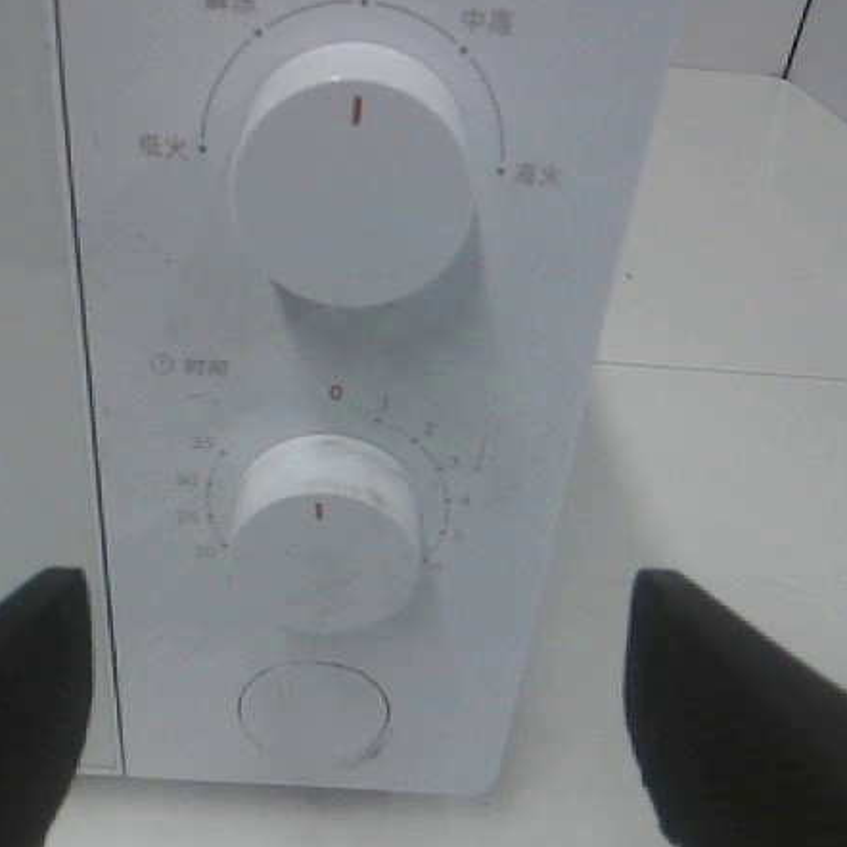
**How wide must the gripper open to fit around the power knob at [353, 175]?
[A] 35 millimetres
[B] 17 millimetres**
[A]

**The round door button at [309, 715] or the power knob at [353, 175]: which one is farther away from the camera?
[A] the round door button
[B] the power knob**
[A]

